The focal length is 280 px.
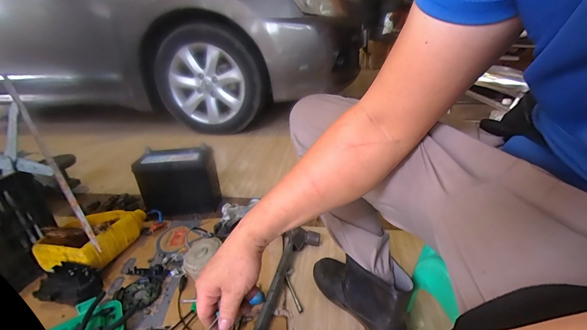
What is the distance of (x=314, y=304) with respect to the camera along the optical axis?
62.2cm

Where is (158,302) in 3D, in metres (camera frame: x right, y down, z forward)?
(-0.306, 0.312, 0.625)

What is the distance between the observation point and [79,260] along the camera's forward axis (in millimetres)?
643

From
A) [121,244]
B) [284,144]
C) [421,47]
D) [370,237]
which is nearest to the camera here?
[421,47]

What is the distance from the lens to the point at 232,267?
330 mm

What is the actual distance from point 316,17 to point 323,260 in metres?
1.38

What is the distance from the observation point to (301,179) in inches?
13.99

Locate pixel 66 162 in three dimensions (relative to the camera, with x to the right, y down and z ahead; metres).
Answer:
(-0.845, -0.010, 1.023)

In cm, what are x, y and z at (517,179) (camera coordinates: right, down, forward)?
(20.2, 1.3, 24.8)

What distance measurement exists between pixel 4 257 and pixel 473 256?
948mm

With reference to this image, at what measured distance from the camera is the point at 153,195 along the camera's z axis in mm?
879

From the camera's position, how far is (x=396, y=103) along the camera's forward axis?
0.31m

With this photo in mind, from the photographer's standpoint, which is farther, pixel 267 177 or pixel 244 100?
pixel 244 100

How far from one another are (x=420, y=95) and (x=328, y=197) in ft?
0.52

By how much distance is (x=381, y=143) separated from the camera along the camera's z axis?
13.41 inches

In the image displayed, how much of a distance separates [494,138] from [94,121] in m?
2.24

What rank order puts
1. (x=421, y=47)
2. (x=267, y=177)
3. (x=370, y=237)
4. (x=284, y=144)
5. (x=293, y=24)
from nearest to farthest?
(x=421, y=47) < (x=370, y=237) < (x=267, y=177) < (x=293, y=24) < (x=284, y=144)

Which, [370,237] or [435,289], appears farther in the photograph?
[370,237]

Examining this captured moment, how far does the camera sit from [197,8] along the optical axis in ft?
5.11

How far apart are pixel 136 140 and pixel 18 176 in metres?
0.94

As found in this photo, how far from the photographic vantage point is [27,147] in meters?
1.40

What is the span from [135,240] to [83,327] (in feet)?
0.87

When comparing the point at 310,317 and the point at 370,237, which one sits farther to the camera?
the point at 310,317
